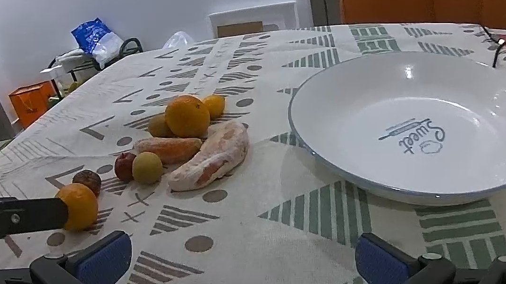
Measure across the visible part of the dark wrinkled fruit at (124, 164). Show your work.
True span ~ 2.5 cm
Edge pixels: (122, 181), (126, 153)
Span in the image = sqrt((126 - 122)**2 + (181 - 153)**2) = 28 px
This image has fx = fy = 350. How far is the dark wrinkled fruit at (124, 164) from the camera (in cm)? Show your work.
Distance from the camera = focal length * true span / span in the image = 350 * 2.5 / 28 = 31.2 cm
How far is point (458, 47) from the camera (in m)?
0.393
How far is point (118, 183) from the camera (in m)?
0.301
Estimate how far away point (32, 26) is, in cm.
205.7
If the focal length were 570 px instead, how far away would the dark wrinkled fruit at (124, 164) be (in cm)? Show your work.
Distance from the camera = focal length * true span / span in the image = 570 * 2.5 / 28 = 50.9 cm
